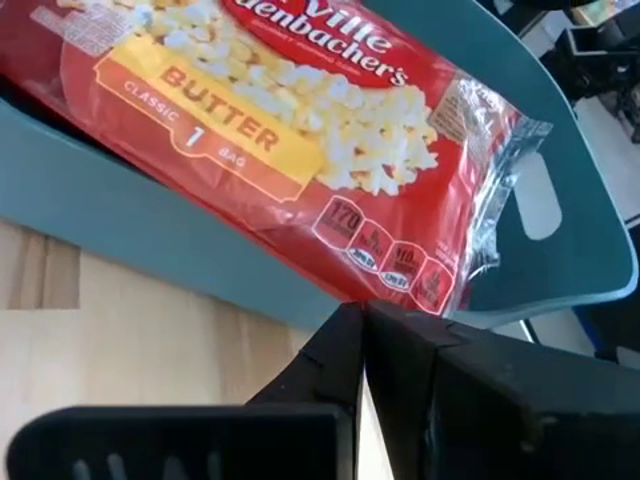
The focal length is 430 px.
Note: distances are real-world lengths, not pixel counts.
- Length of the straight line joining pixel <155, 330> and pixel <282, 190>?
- 89 mm.
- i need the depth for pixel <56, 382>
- 149 mm.
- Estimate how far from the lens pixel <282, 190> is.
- 129 mm.
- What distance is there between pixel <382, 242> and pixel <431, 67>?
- 78 mm.
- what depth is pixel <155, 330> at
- 176 mm.
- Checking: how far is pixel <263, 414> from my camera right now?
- 35 mm.
